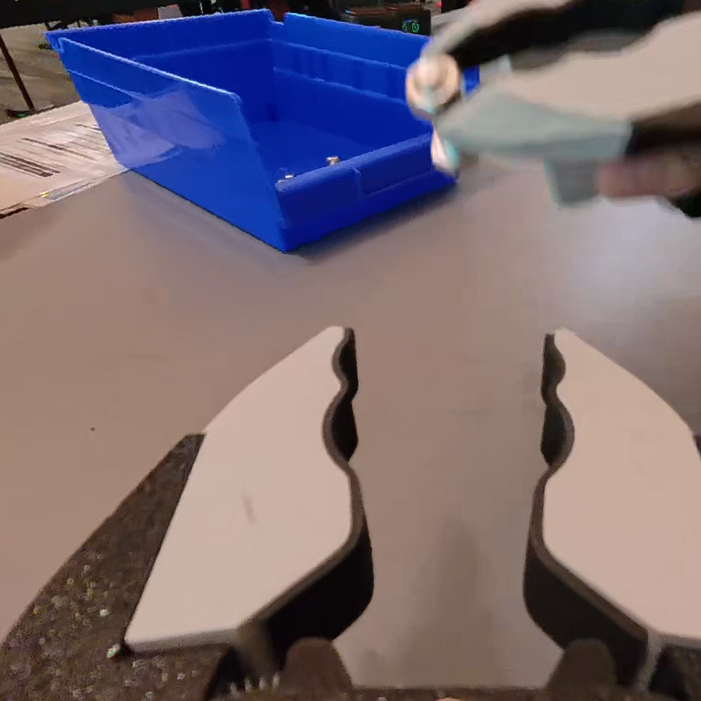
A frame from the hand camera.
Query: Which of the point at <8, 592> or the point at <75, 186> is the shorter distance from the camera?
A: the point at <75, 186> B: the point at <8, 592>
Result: B: the point at <8, 592>
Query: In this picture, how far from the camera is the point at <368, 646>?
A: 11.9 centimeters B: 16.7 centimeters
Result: B: 16.7 centimeters
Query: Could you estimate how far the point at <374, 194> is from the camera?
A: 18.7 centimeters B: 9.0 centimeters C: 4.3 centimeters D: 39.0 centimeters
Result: D: 39.0 centimeters
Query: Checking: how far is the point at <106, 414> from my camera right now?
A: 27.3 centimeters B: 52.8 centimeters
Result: A: 27.3 centimeters
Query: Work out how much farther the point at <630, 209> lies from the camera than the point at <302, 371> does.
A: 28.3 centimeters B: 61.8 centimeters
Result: A: 28.3 centimeters
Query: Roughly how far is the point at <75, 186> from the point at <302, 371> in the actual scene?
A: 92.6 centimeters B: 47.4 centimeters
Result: B: 47.4 centimeters
